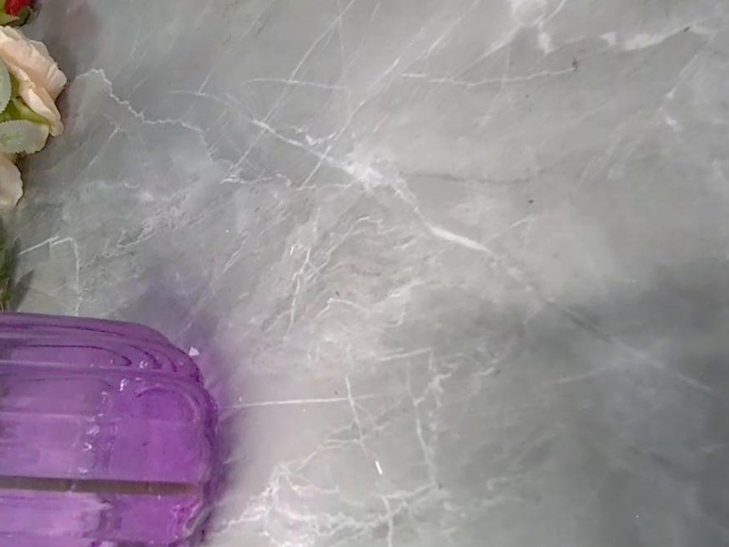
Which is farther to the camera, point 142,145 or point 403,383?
point 142,145

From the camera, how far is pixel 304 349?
0.21 m

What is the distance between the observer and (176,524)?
189mm

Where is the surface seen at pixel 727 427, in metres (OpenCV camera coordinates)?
(0.085, 0.036, 0.149)

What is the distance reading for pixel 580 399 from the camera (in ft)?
0.54

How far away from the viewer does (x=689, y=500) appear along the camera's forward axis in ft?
0.49

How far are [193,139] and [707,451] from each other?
0.23 metres

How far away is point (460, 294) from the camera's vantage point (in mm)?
189

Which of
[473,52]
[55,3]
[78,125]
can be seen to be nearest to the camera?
[473,52]

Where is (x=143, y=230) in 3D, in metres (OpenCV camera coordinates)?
(-0.114, -0.021, 0.275)

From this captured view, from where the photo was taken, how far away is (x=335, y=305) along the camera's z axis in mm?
210

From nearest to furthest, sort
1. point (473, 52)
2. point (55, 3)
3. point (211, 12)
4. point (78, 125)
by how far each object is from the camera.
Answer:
point (473, 52) → point (211, 12) → point (78, 125) → point (55, 3)

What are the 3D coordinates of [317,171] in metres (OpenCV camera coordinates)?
(-0.020, -0.039, 0.230)

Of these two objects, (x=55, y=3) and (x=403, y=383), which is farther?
(x=55, y=3)

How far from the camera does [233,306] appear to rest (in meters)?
0.23

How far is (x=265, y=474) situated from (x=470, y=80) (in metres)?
0.15

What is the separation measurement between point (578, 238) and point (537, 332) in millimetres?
28

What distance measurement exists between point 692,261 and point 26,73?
13.36 inches

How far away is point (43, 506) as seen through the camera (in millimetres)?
162

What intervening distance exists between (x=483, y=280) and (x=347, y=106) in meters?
0.09

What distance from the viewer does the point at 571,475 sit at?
16.0cm

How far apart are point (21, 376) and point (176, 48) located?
0.20 metres

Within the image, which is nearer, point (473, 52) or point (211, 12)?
point (473, 52)
